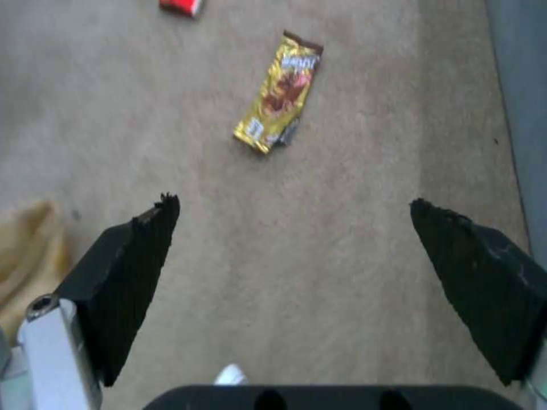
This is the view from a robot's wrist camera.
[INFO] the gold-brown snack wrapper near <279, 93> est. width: 7.3 cm
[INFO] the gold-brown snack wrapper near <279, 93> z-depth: 44.4 cm
